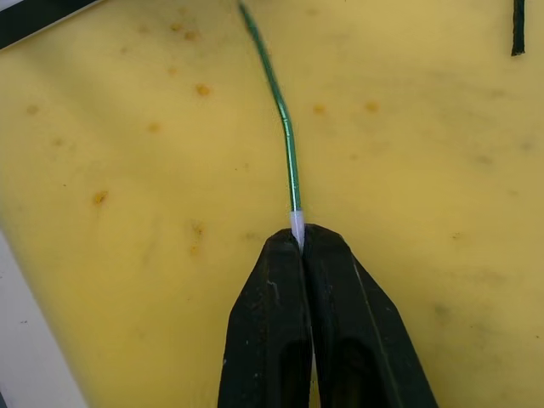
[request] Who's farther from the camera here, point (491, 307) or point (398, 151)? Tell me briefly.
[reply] Comparing point (398, 151) and point (491, 307), the more distant object is point (398, 151).
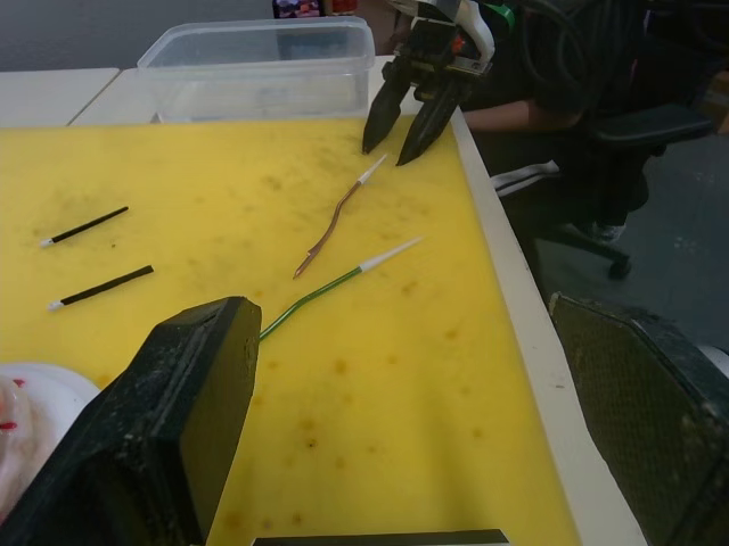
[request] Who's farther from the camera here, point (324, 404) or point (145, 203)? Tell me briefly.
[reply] Comparing point (145, 203) and point (324, 404), the more distant object is point (145, 203).
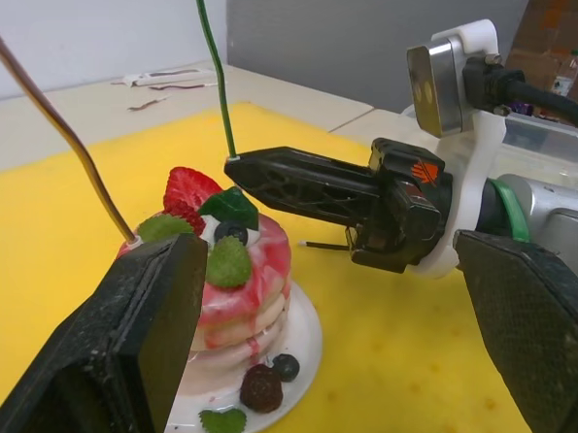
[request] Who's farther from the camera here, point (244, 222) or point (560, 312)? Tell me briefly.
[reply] Comparing point (560, 312) and point (244, 222), the more distant object is point (244, 222).
